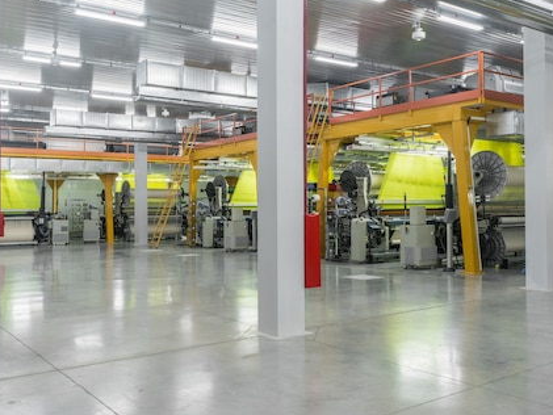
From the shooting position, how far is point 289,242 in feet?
18.8

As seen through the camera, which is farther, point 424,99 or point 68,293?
point 424,99

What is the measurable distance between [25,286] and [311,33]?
9251 millimetres

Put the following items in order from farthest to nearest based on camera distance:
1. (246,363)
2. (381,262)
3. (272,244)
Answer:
(381,262)
(272,244)
(246,363)

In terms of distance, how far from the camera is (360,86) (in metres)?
19.7

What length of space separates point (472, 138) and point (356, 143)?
392 centimetres

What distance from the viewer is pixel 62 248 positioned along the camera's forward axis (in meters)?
20.1

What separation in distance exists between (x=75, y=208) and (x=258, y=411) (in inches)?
1125

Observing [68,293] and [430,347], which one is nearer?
[430,347]

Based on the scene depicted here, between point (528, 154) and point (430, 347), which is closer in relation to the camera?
point (430, 347)

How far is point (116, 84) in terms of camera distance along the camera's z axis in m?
18.8

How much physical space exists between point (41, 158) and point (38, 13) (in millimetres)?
9280

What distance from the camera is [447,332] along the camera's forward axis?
5.94 metres

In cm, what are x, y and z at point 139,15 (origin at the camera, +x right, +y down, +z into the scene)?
(-322, -454, 1282)

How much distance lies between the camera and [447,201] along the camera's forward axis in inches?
483

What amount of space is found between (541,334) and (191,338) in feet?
12.2

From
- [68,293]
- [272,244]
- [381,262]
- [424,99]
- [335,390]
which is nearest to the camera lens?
[335,390]

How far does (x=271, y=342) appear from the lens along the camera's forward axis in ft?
18.2

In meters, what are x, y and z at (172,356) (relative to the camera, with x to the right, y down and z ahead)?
(-0.94, 1.35, 4.99)

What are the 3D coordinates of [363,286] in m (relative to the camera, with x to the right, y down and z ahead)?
(1.52, 1.39, 9.62)

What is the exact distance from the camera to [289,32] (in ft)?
18.8

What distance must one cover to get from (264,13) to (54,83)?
14943mm

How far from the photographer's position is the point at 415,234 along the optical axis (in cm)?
1232
